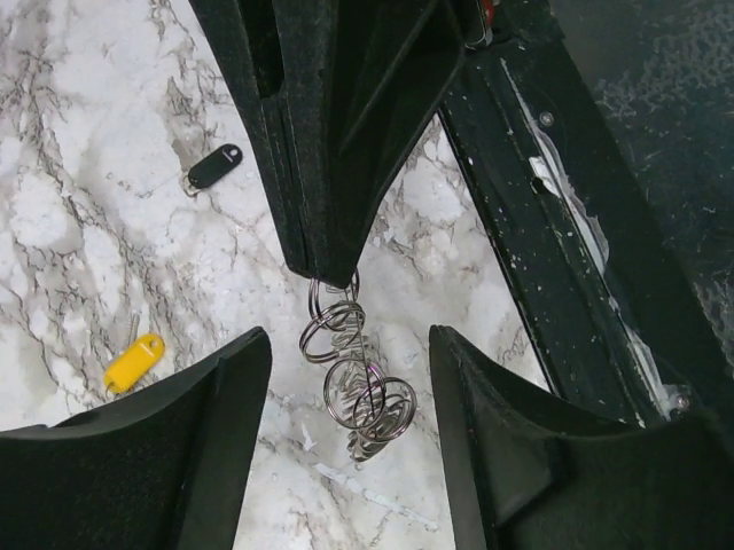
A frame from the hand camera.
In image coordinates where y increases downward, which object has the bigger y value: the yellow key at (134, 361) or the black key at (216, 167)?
The yellow key.
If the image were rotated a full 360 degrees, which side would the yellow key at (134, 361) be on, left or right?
Left.
